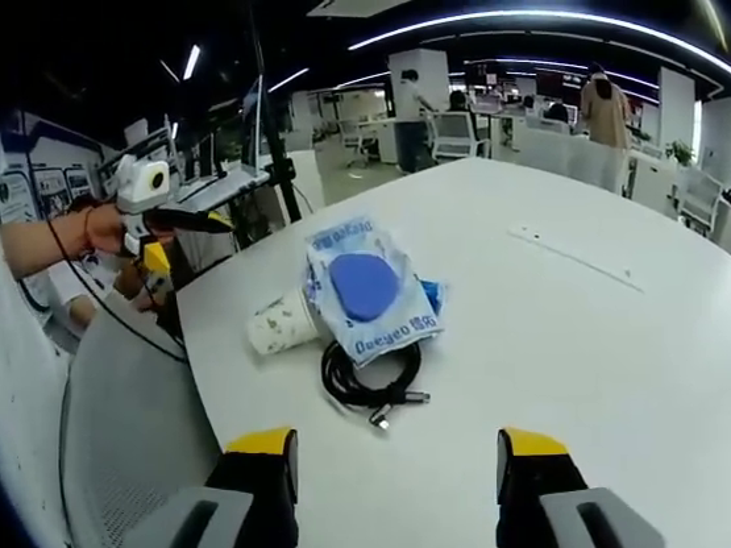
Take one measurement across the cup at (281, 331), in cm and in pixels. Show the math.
True span ≈ 5.6 cm
Endpoints: (271, 303), (288, 348)
Span in pixels = √((288 − 271)² + (348 − 303)²) = 48 px
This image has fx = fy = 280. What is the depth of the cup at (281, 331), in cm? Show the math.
Depth = focal length × true span ÷ span in pixels = 280 × 5.6 ÷ 48 = 32.7 cm
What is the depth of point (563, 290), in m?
0.357
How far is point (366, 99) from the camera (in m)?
4.088
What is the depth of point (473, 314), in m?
0.344
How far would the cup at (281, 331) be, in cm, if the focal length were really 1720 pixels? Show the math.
Depth = focal length × true span ÷ span in pixels = 1720 × 5.6 ÷ 48 = 200.7 cm
